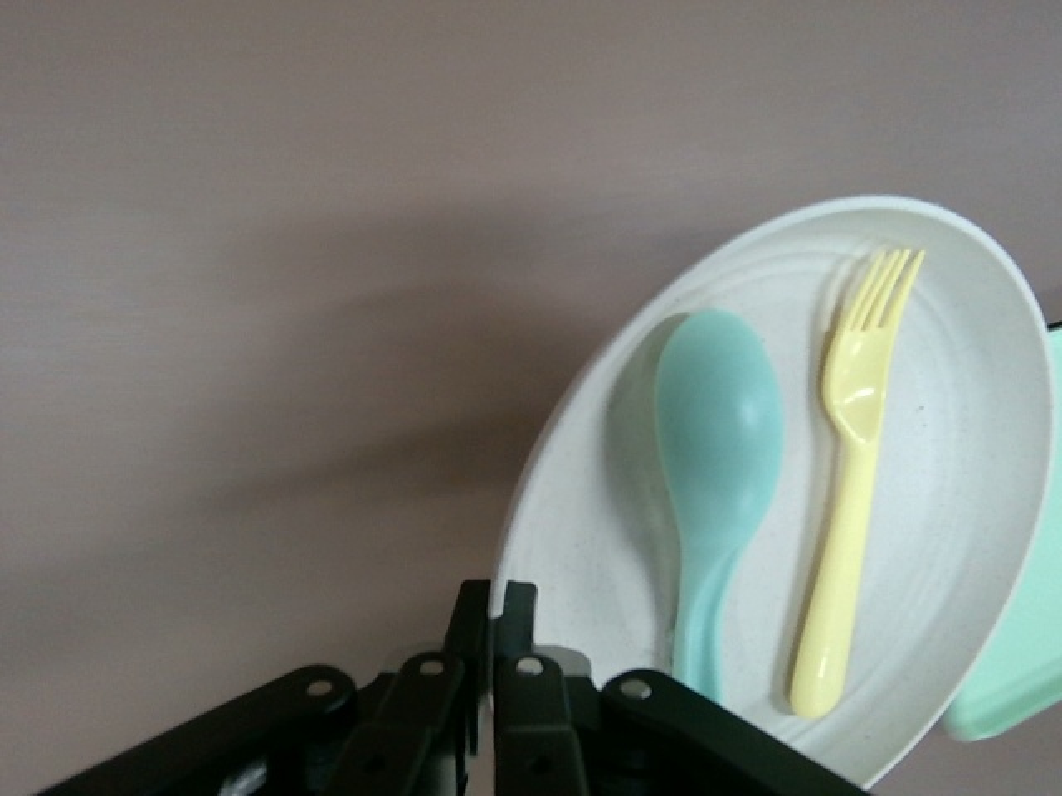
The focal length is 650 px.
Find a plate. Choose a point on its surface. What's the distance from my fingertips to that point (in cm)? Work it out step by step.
Where the fingertips would meet: pixel (495, 648), depth ≈ 16.4 cm
Plate: pixel (591, 538), depth ≈ 17.1 cm
Ahead = object depth - fingertip depth = 17.1 - 16.4 = 0.7 cm
Right of the fingertips ≈ 2.5 cm
Down from the fingertips ≈ -2.7 cm
Straight-line distance = √(ahead² + right² + down²) = √(0.7² + 2.5² + (-2.7)²) = 3.7 cm
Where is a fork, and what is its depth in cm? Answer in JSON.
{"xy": [865, 335], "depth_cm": 18.6}
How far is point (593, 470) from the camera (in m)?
0.17
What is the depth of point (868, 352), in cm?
18.8
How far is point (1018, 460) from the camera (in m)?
0.21
